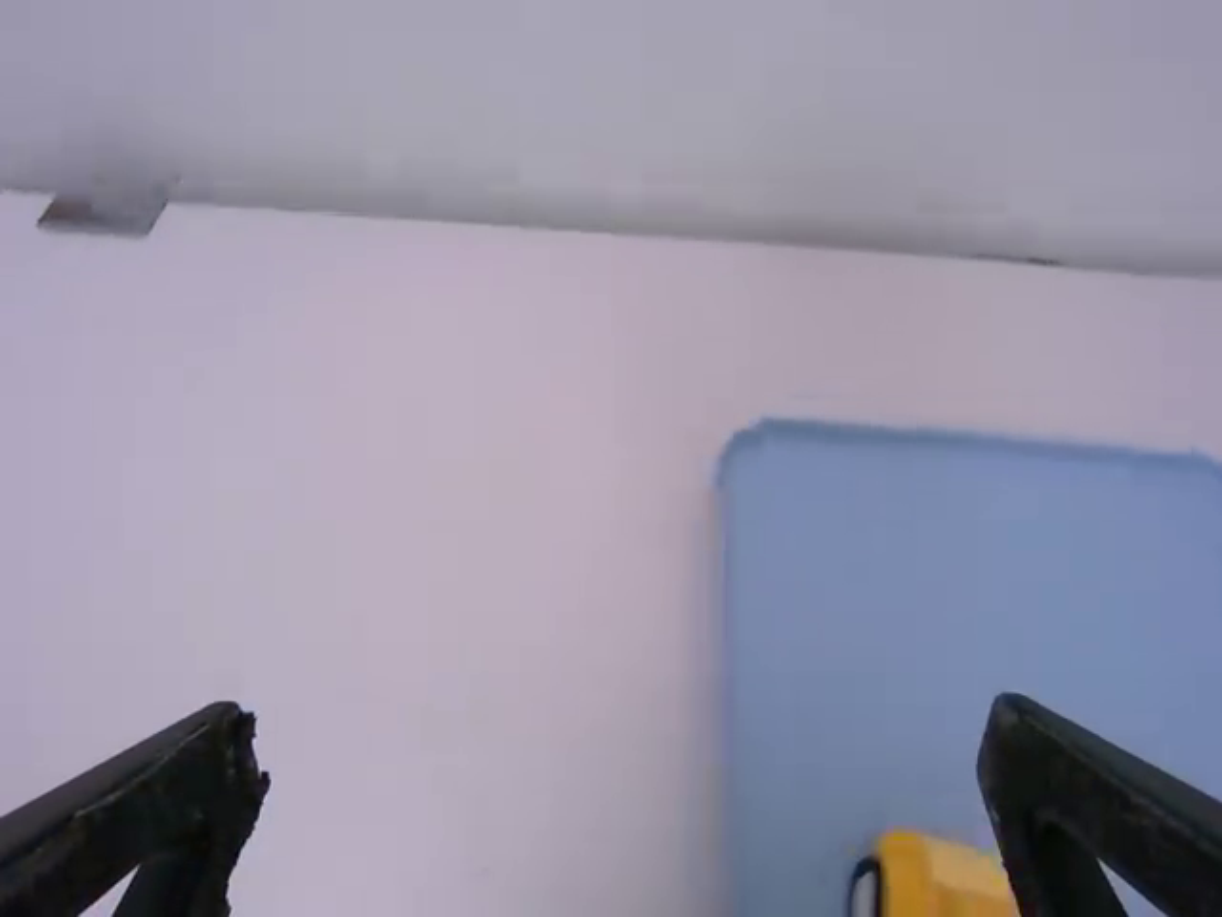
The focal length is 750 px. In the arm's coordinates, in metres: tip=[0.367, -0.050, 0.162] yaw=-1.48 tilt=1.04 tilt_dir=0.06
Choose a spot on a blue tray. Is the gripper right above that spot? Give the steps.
Blue tray: at (858, 612)
Spot straight below the gripper: (595, 882)
Offset right in the image ≈ 0.111 m
Offset up in the image ≈ 0.101 m
Image right, in the arm's axes = (cos(yaw), sin(yaw)) = (cos(-1.48), sin(-1.48)) = (0.091, -0.996)
Image up, in the arm's axes = (-sin(yaw), cos(yaw)) = (0.996, 0.091)
Move = offset right × image right + offset up × image up = 0.111 × (0.091, -0.996) + 0.101 × (0.996, 0.091) = (0.111, -0.101) m
New position = tip + move = (0.367, -0.050) + (0.111, -0.101) = (0.478, -0.151) m
Length of the move = √(0.111² + (-0.101)²) = 0.150 m
Lined up (within 0.02 m)? 0.150 ≥ 0.02, so no
